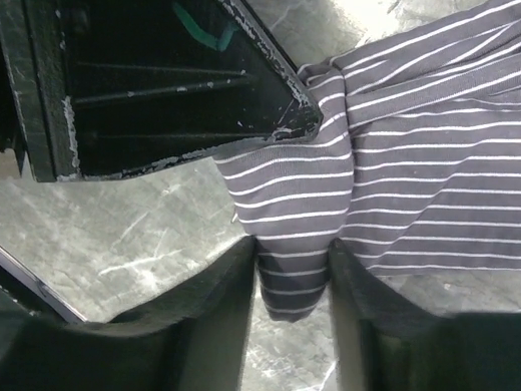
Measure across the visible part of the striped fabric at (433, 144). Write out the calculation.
Actual size ≈ 9.3 cm
Edge pixels: (410, 31), (459, 268)
Size in pixels = √((459 − 410)² + (268 − 31)²) = 242 px
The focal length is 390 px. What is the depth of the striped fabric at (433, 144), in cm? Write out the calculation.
Depth = focal length × actual size ÷ size in pixels = 390 × 9.3 ÷ 242 = 15.0 cm
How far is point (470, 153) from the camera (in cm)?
14.4
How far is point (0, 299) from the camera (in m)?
0.226
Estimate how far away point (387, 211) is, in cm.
15.2
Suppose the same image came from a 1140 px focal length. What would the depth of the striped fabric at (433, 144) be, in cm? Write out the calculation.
Depth = focal length × actual size ÷ size in pixels = 1140 × 9.3 ÷ 242 = 43.8 cm
